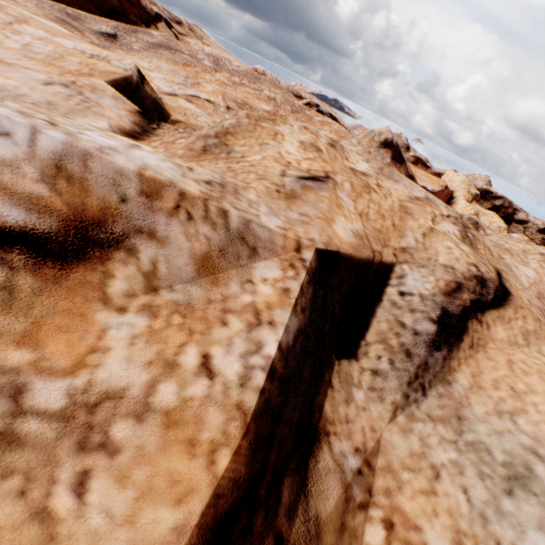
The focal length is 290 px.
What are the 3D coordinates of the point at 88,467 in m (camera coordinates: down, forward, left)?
(1.38, 2.01, 1.30)

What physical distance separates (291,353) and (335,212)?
291 centimetres

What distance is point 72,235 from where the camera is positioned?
2923 millimetres

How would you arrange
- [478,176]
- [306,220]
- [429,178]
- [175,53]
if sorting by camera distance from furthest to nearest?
[478,176] → [429,178] → [175,53] → [306,220]

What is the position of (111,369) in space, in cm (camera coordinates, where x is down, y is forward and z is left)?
(85, 250, 141)

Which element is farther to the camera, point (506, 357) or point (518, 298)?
point (518, 298)

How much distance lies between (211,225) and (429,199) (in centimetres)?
633

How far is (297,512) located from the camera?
8.85 feet

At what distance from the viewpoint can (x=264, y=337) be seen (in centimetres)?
290

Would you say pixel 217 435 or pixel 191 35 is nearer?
pixel 217 435

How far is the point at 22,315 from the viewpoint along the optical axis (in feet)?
8.04

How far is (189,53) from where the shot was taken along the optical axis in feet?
64.0

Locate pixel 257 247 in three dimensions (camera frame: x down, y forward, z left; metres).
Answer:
(-0.32, 3.76, 0.19)

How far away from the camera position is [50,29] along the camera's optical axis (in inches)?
373

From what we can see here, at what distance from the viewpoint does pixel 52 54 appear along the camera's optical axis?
7.77m

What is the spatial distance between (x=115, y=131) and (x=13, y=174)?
4.44m

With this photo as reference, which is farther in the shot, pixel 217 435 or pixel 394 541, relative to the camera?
pixel 394 541

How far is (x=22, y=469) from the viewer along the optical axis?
6.49ft

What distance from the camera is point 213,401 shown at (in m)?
2.38

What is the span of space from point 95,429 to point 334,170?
5881 millimetres

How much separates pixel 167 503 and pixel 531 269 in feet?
51.8

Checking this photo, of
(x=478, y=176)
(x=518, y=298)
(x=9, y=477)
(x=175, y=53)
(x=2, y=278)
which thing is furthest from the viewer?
(x=478, y=176)

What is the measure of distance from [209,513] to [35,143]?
12.5ft
